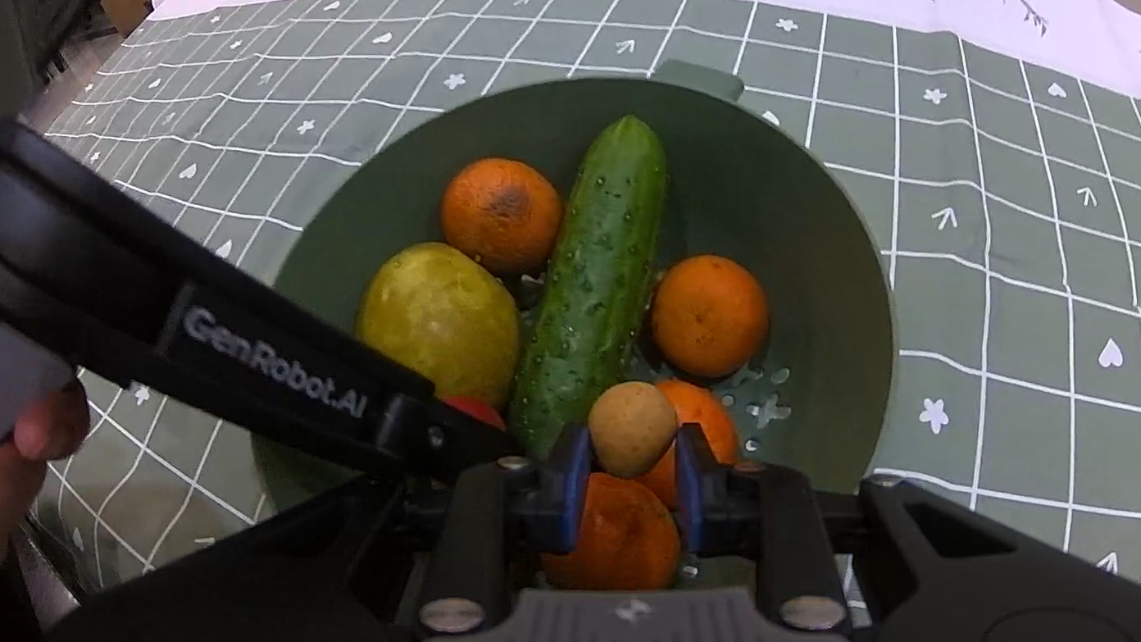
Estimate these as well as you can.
(1) Looking at the small tan round fruit near column 632, row 421, how wide is it (mm)?
Solution: approx. 22 mm
(2) How far away does the cucumber sit from the point where this was shot (mm)?
Solution: approx. 205 mm
(3) Distance from camera: which is greater, the small tan round fruit near column 632, row 421 or the green bowl?
Solution: the green bowl
